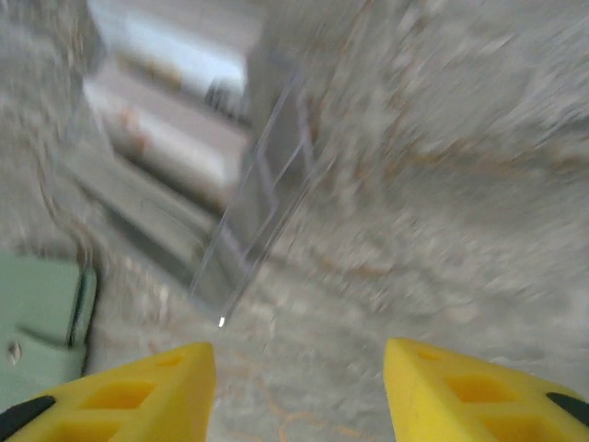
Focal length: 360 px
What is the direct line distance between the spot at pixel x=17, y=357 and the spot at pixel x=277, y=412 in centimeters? Looks like 15.9 cm.
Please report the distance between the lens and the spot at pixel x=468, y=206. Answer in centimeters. That's 16.4 cm.
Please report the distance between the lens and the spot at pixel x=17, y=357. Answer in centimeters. About 20.8 cm.
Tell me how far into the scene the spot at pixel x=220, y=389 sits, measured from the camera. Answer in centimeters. It's roughly 18.1 cm from the lens.
